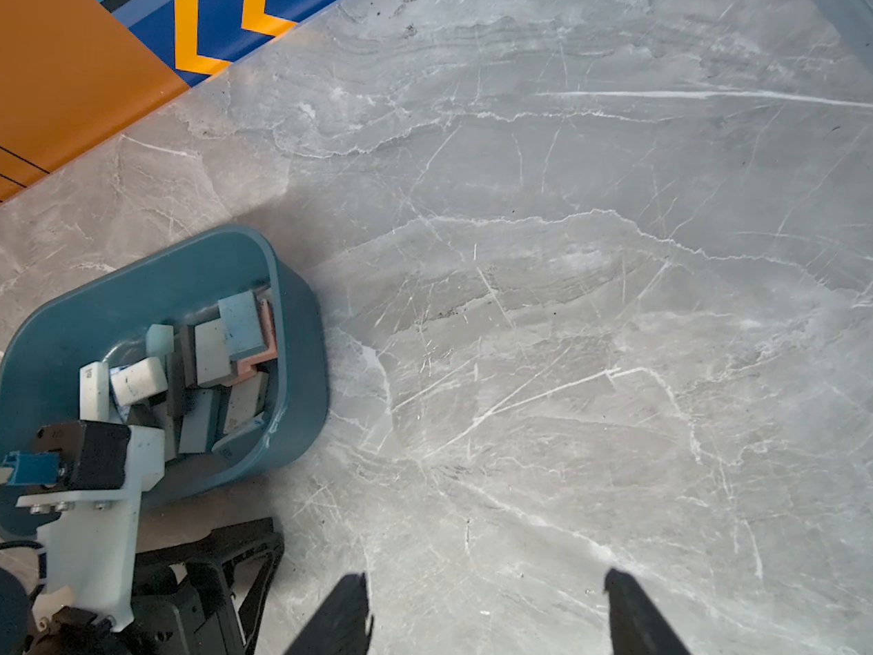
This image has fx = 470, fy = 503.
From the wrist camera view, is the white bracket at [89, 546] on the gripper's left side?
yep
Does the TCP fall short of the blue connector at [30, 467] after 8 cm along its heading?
yep
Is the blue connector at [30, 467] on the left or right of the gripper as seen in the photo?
Left, I think.
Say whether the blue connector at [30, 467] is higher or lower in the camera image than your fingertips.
In the camera image, the blue connector at [30, 467] appears higher than the fingertips.
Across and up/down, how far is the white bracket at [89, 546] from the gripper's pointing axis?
The sideways and vertical offset from the gripper's axis to the white bracket at [89, 546] is 19.7 cm left and 10.1 cm down.
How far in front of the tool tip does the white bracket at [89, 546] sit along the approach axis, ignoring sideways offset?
Roughly 9.6 cm.
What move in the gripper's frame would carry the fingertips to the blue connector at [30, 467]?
It's 22.0 cm left, 6.4 cm down and 10.8 cm forward in the gripper's frame.
